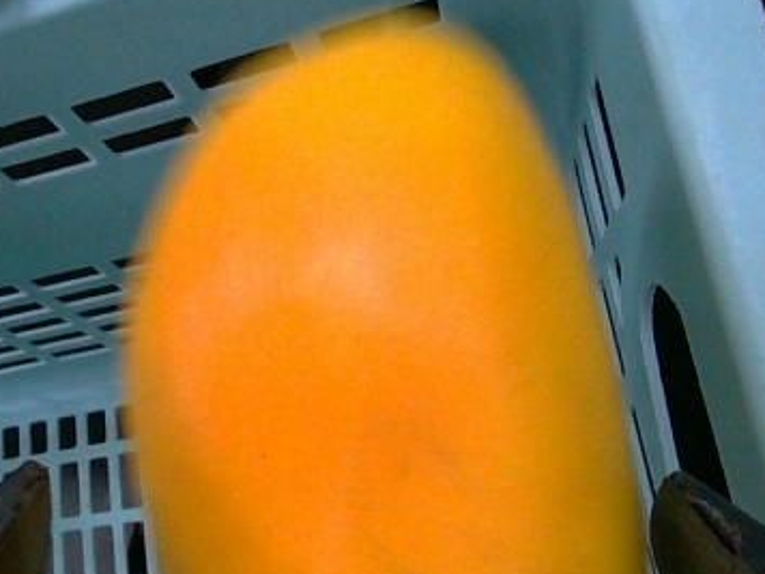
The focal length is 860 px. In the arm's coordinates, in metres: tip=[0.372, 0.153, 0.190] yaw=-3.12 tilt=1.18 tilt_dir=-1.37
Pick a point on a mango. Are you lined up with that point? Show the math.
Mango: pixel (385, 469)
Where the gripper would land, going straight down: (344, 498)
Gap right in the picture ≈ 0.008 m
Gap up in the picture ≈ -0.001 m
Picture right, in the arm's axes = (cos(yaw), sin(yaw)) = (cos(-3.12), sin(-3.12)) = (-1.000, -0.022)
Picture up, in the arm's axes = (-sin(yaw), cos(yaw)) = (0.022, -1.000)
Move = gap right × picture right + gap up × picture up = 0.008 × (-1.000, -0.022) + (-0.001) × (0.022, -1.000) = (-0.008, 0.001) m
Target = tip + move = (0.372, 0.153) + (-0.008, 0.001) = (0.364, 0.154) m
Length of the move = √((-0.008)² + 0.001²) = 0.008 m
Lined up (within 0.02 m)? 0.008 < 0.02, so yes
